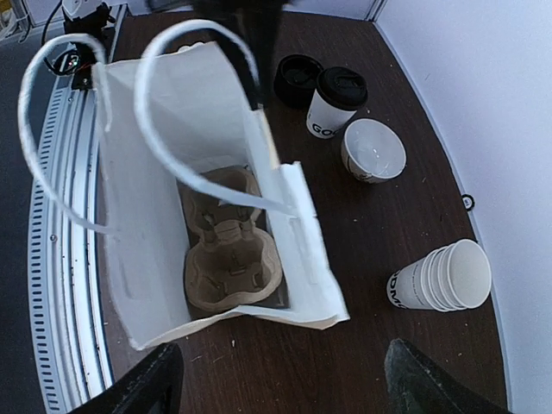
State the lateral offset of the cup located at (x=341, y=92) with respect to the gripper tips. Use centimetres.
right: 9.0
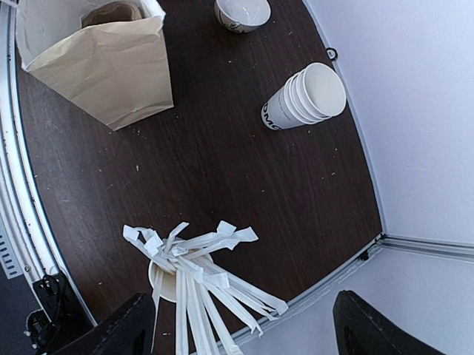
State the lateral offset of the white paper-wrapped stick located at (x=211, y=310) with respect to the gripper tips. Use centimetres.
left: 3.7
